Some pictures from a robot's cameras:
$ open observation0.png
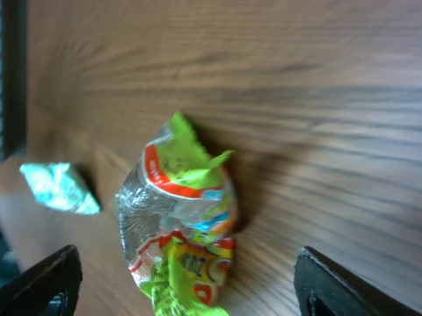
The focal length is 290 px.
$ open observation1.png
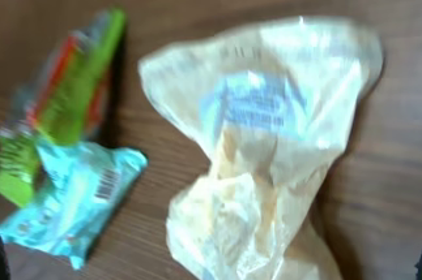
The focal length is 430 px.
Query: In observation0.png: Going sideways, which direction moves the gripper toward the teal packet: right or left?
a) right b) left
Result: b)
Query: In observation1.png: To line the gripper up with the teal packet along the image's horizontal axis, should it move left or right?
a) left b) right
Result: a)
